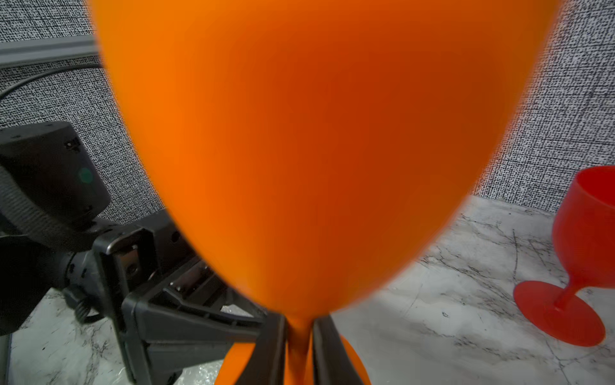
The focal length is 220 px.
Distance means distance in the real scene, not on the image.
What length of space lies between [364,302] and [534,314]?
0.662 ft

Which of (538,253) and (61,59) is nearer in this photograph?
(538,253)

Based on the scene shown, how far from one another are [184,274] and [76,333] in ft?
1.378

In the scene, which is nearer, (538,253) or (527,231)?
(538,253)

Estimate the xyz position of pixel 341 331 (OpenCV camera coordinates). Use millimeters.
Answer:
(58, 184, 292)

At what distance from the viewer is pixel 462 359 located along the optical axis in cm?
24.5

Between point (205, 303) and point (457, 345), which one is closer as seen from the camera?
point (205, 303)

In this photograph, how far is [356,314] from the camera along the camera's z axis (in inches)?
12.06

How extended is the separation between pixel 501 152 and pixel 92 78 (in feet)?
2.953

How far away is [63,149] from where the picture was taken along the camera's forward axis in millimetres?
138

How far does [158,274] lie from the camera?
13.3 centimetres

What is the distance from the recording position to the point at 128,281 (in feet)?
0.395

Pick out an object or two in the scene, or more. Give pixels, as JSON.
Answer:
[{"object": "orange bowl", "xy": [299, 149]}]

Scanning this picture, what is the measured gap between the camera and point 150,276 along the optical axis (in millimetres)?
132

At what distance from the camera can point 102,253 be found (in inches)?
4.57

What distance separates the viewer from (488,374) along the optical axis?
0.760ft

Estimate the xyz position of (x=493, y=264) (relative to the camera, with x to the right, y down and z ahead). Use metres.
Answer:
(0.298, 0.112, 0.329)

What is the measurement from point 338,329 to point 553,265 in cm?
32.4
